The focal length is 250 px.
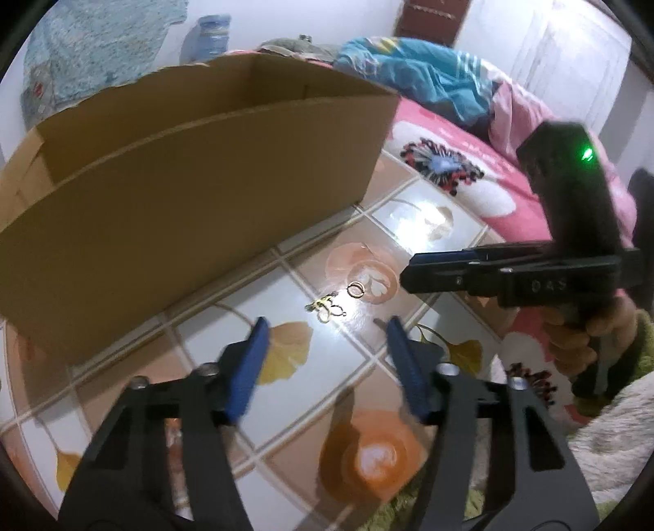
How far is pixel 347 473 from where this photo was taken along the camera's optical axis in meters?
0.105

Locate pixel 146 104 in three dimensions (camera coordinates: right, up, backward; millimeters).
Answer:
(-201, 172, -181)

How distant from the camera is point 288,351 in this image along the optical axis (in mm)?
146

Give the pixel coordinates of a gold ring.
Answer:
(356, 289)

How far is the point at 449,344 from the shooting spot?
6.71 inches

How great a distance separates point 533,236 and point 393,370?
0.272 metres

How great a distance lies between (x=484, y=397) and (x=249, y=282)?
15.5cm

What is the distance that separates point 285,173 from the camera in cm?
13.9

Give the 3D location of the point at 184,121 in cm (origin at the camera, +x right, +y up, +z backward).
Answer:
(-17.5, 17.0, -23.5)

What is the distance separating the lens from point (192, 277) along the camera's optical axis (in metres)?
0.143

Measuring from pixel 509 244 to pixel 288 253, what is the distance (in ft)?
0.600

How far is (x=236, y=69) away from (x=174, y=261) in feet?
0.873

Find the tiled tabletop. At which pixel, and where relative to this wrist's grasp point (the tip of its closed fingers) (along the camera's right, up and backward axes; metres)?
(229, 326), offset (-0.063, -0.007, -0.016)

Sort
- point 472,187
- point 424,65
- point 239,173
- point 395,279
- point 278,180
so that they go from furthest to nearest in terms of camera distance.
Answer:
point 424,65 > point 472,187 > point 395,279 > point 278,180 > point 239,173

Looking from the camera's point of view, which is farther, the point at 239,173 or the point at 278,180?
the point at 278,180

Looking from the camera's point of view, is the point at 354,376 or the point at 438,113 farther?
the point at 438,113

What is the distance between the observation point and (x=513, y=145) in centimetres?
42.9

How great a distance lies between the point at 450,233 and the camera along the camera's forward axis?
0.759ft

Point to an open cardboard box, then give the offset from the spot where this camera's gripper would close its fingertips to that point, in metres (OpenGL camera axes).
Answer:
(184, 184), offset (-0.062, 0.068, 0.038)

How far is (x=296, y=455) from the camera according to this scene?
0.352 ft
